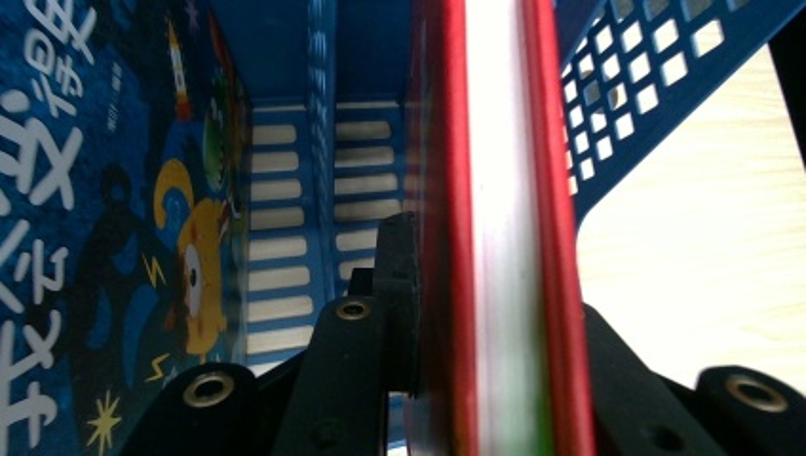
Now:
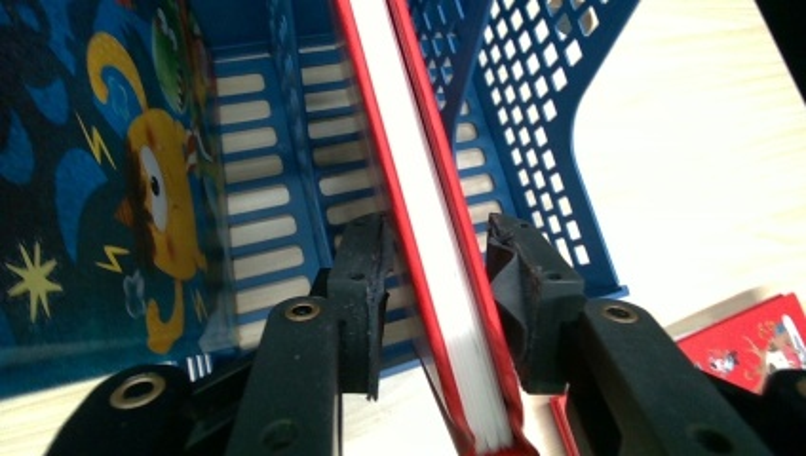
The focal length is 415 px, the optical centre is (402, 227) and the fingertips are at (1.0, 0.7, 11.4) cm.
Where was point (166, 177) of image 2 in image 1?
[202, 262]
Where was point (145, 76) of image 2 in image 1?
[195, 176]
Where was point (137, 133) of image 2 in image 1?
[184, 237]
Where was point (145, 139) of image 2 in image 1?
[189, 238]
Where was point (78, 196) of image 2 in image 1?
[138, 329]
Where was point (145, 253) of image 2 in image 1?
[180, 346]
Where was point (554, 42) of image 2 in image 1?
[587, 132]
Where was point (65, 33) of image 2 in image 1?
[141, 185]
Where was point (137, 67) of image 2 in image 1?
[190, 172]
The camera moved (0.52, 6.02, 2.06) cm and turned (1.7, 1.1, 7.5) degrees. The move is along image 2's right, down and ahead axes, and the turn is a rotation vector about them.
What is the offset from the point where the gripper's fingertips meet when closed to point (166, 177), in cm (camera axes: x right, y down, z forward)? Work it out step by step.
Same point in image 1: (202, 262)
Lens distortion: small
With the camera's turn undone = (202, 262) rotated by (-1.7, -1.1, -7.5) degrees = (199, 302)
Shift in y = 302 - 177 = 125 px
Pixels from centre = 302 - 227 = 75 px
Depth = (focal length × move down - pixels from centre × move ahead) / shift = (415 × 6.02 - 75 × 2.06) / 125 = (2498.3 - 154.5) / 125 = 2343.8 / 125 = 18.8 cm
Right of the camera = (x - centre x) × depth / focal length = (166 - 402) × 18.8 / 415 = -10.7 cm
Down from the camera = (y - centre y) × depth / focal length = (177 - 227) × 18.8 / 415 = -2.3 cm
From the fingertips = (right, down, depth) - fingertips = (-10.7, -2.3, 18.8) - (1.0, 0.7, 11.4) = (-11.7, -3.0, 7.4) cm
Would closing now pinch that exact spot? no
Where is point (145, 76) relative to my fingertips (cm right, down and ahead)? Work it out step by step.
Same point in image 1: (195, 176)
Lens distortion: small
With the camera's turn undone = (195, 176) rotated by (-1.7, -1.1, -7.5) degrees = (181, 216)
Shift in y = 216 - 76 = 140 px
Pixels from centre = 216 - 227 = -11 px
Depth = (focal length × move down - pixels from centre × move ahead) / shift = (415 × 6.02 - (-11) × 2.06) / 140 = (2498.3 - (-22.66)) / 140 = 2520.96 / 140 = 18.0 cm
Right of the camera ≈ -11.3 cm
Down from the camera ≈ -6.6 cm
From the fingertips = (right, down, depth) - fingertips = (-11.3, -6.6, 18.0) - (1.0, 0.7, 11.4) = (-12.3, -7.3, 6.6) cm
Would closing now pinch that exact spot? no
